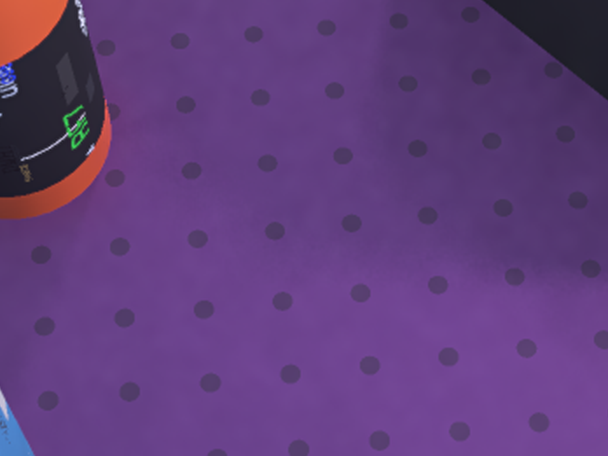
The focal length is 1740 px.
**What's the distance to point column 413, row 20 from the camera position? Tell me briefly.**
Approximately 58.1 centimetres.

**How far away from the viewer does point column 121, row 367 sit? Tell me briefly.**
I'd say 52.9 centimetres.

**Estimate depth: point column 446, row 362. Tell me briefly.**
About 52.7 centimetres.

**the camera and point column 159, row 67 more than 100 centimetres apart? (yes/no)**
No.

